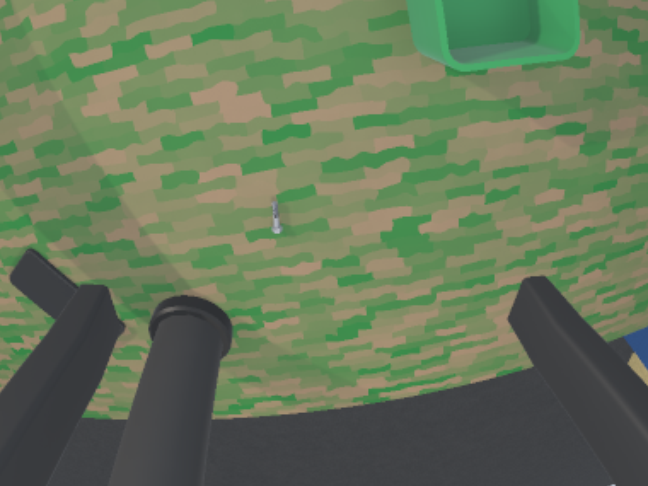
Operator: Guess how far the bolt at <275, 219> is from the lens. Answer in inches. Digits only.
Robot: 14.2
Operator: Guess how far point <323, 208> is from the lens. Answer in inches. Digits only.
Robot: 14.4
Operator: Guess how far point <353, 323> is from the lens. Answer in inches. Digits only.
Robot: 17.4
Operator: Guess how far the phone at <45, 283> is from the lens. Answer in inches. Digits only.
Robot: 15.1
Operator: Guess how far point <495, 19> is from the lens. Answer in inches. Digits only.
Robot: 11.1
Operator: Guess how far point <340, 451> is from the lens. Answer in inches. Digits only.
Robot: 83.4
